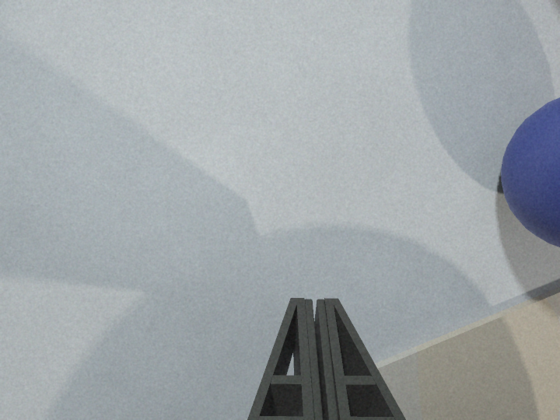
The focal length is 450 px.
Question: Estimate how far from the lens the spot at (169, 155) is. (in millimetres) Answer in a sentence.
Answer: The spot at (169, 155) lies at roughly 99 millimetres from the camera.

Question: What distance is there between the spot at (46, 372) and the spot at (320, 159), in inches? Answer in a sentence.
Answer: Going straight from the spot at (46, 372) to the spot at (320, 159) covers 3.1 inches.

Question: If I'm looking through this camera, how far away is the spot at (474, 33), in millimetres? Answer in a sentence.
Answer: In camera coordinates, the spot at (474, 33) has a depth of 118 millimetres.

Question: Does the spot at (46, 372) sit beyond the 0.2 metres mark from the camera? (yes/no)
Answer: No

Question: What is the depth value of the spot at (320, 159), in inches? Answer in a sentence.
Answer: The camera sees the spot at (320, 159) at a depth of 4.3 inches.

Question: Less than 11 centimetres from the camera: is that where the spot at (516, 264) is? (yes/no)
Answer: No

